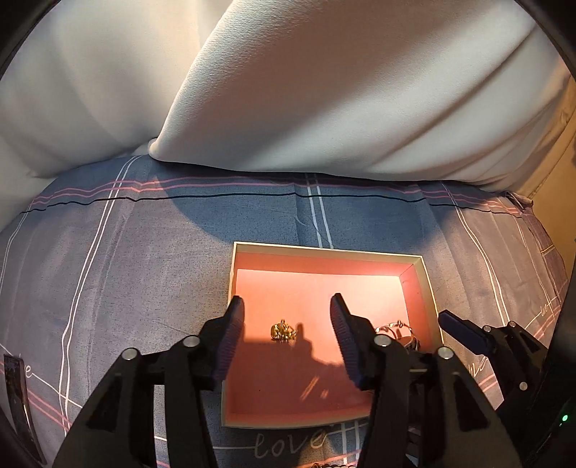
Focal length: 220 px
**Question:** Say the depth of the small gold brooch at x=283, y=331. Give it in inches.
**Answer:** 7.6

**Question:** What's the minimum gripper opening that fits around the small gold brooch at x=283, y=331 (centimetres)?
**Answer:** 2.4

